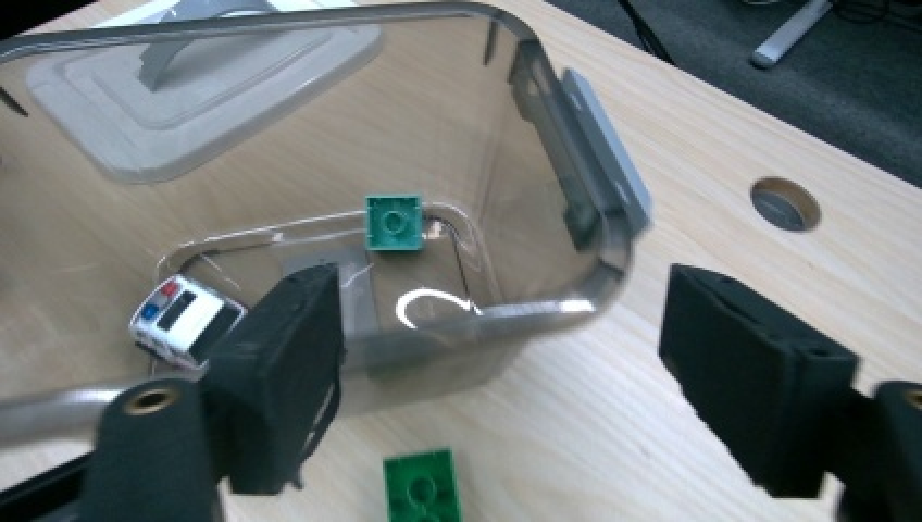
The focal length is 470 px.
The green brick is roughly 33 mm across.
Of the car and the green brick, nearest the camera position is the car.
